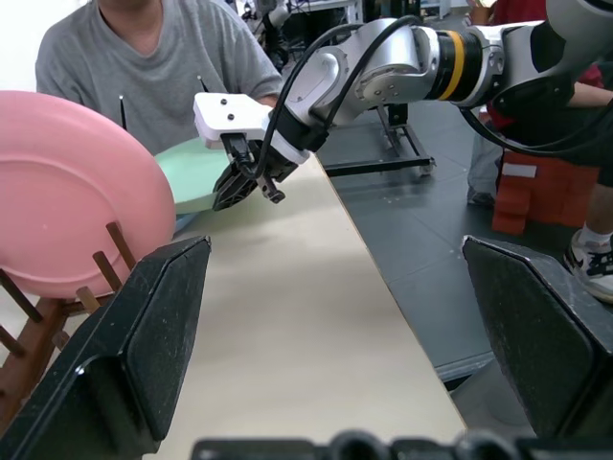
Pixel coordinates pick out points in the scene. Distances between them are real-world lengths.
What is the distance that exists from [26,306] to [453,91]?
0.40 metres

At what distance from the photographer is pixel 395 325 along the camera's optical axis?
0.29 meters

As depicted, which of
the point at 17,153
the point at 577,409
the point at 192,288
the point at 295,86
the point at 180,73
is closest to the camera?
the point at 577,409

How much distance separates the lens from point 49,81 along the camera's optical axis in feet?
2.48

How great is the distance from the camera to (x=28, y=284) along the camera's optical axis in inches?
13.18

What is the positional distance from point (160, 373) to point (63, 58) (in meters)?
0.91

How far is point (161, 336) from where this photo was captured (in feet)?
0.23

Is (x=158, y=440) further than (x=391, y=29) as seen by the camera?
No

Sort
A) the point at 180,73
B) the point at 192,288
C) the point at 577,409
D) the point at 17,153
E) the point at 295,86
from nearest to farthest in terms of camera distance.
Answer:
the point at 577,409 < the point at 192,288 < the point at 17,153 < the point at 295,86 < the point at 180,73

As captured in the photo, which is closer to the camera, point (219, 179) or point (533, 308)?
point (533, 308)

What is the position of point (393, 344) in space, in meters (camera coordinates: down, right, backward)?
(0.082, 0.063, -0.274)

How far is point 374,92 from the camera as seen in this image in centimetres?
31.4

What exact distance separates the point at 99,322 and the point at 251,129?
0.31m

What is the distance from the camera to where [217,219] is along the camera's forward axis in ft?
1.45

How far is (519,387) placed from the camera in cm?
7.6

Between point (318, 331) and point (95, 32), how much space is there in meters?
0.79

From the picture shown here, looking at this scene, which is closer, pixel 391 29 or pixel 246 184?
pixel 391 29

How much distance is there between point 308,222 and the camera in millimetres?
417

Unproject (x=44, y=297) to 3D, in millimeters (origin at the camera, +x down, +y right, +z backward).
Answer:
(60, -239, -339)

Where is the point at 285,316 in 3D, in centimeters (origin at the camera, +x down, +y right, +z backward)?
(6.9, -1.7, -30.8)

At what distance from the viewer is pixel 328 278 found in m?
0.34

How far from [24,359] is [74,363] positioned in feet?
0.96

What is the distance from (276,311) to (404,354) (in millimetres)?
107
